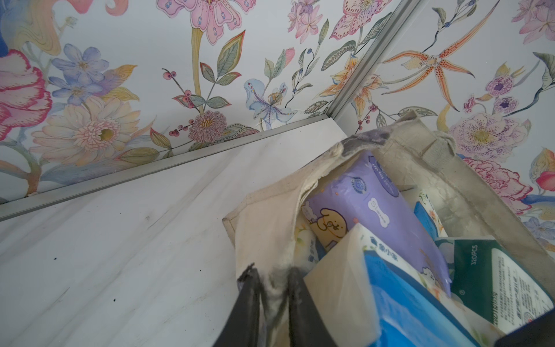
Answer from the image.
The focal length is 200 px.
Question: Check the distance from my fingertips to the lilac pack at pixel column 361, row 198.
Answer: 8.7 centimetres

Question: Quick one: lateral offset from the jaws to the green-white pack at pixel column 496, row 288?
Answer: right by 18.2 centimetres

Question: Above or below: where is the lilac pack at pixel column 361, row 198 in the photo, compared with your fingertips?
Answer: above

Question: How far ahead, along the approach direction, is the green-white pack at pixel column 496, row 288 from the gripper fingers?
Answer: 3.9 centimetres

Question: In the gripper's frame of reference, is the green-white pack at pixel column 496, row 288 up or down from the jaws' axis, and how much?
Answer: down by 6.6 centimetres

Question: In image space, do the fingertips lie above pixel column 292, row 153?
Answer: no

